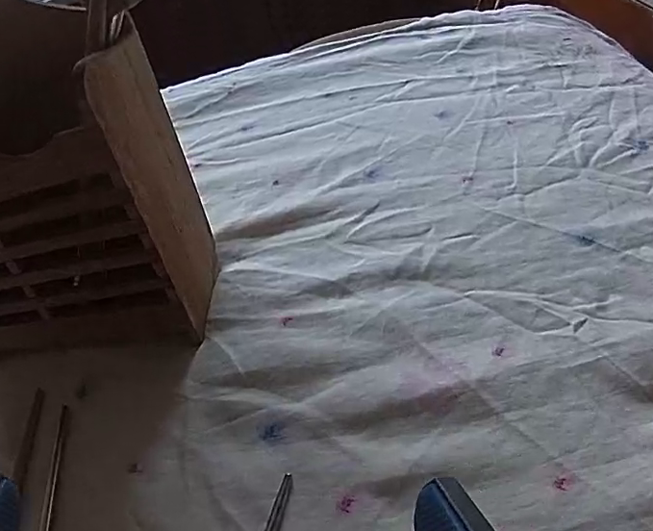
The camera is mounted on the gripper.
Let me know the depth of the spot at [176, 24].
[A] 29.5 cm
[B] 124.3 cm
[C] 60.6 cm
[B]

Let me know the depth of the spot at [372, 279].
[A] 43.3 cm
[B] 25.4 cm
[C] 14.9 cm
[B]

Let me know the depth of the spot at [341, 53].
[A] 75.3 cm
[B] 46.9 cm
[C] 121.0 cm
[B]

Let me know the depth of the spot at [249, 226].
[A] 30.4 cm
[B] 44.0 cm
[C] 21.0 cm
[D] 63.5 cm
[A]

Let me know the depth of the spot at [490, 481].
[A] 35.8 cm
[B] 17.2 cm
[B]

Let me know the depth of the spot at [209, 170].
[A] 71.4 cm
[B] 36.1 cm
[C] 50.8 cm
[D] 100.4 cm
[B]

